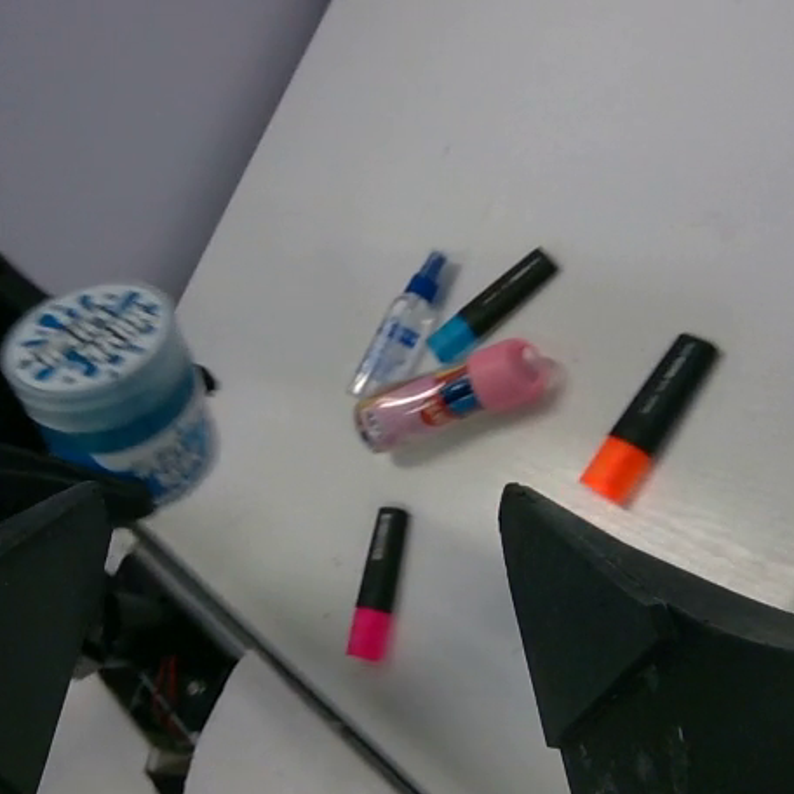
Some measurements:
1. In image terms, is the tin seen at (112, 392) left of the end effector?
Yes.
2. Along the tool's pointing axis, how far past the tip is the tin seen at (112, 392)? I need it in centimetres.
~7.3 cm.
